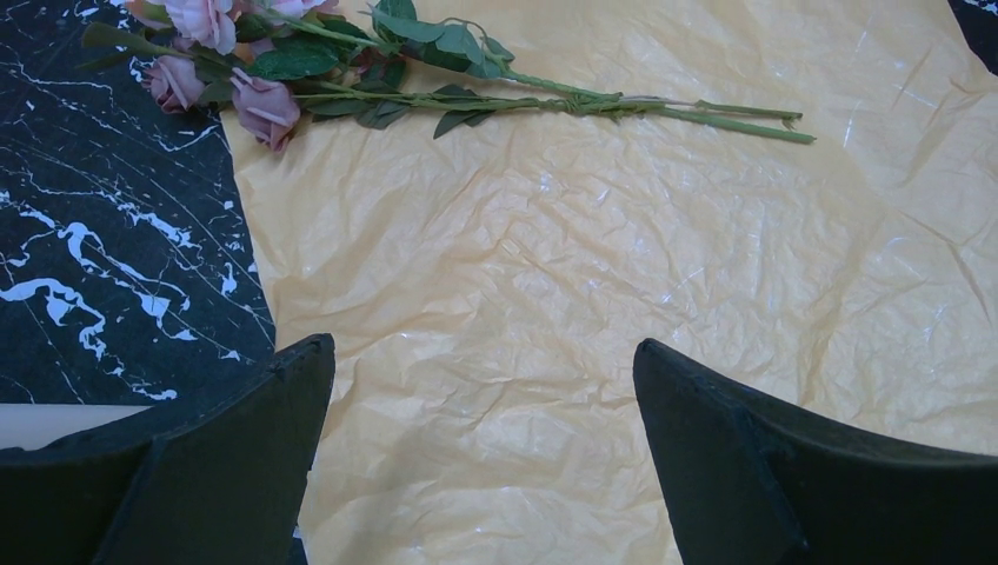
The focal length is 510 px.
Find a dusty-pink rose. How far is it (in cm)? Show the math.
Pixel: (268, 112)
Edges: (249, 129), (271, 82)
Span in the image = √((271 - 249)² + (129 - 82)²) = 52 px
Physical span ≈ 3.3 cm
Distance = focal length · physical span / span in the image = 510 · 3.3 / 52 = 32.4 cm
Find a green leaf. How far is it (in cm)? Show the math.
Pixel: (459, 44)
Edges: (443, 33), (482, 49)
Span in the image = √((482 - 443)² + (49 - 33)²) = 42 px
Physical span ≈ 2.7 cm
Distance = focal length · physical span / span in the image = 510 · 2.7 / 42 = 32.8 cm
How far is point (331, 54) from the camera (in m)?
0.340
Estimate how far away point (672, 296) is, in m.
0.336
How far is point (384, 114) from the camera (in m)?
0.353
